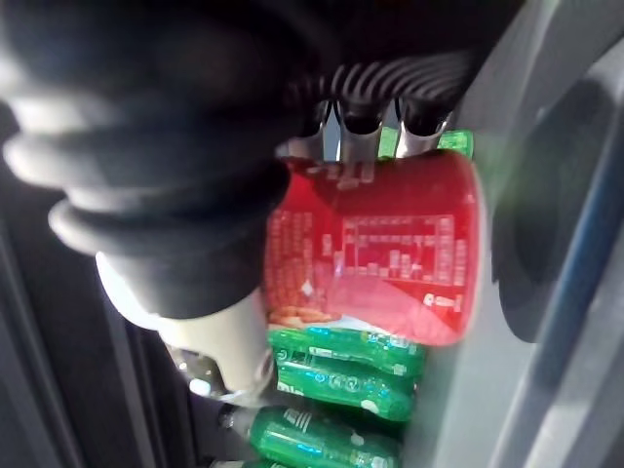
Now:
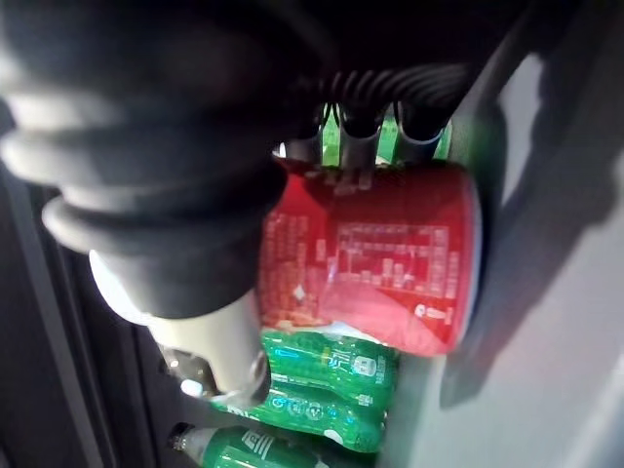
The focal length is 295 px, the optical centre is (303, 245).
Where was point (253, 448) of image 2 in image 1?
[294, 423]
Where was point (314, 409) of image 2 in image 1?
[352, 382]
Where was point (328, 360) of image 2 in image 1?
[366, 336]
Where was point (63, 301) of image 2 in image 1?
hidden
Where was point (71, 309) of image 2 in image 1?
hidden
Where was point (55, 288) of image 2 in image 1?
hidden
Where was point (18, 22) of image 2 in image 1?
on the gripper
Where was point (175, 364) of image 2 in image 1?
on the gripper
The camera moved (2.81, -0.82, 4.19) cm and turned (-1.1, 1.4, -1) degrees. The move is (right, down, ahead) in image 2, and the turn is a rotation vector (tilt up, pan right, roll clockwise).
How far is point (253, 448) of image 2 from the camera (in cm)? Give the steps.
Same point in image 1: (294, 423)
Lens distortion: small
With the camera's turn undone = (294, 423) rotated by (1.1, -1.4, 1) degrees = (284, 415)
Parallax in y = 415 - 448 = -33 px
Pixels from centre = 415 - 245 = 170 px
Depth = (focal length * move down - pixels from centre * move ahead) / parallax = (295 * (-0.82) - 170 * 4.19) / (-33) = (-241.9 - 712.3) / (-33) = -954.2 / (-33) = 28.9 cm
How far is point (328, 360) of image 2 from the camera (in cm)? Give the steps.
Same point in image 1: (366, 336)
Lens distortion: small
With the camera's turn undone = (366, 336) rotated by (1.1, -1.4, 1) degrees = (357, 330)
Parallax in y = 330 - 360 = -30 px
Pixels from centre = 330 - 245 = 85 px
Depth = (focal length * move down - pixels from centre * move ahead) / parallax = (295 * (-0.82) - 85 * 4.19) / (-30) = (-241.9 - 356.15) / (-30) = -598.05 / (-30) = 19.9 cm
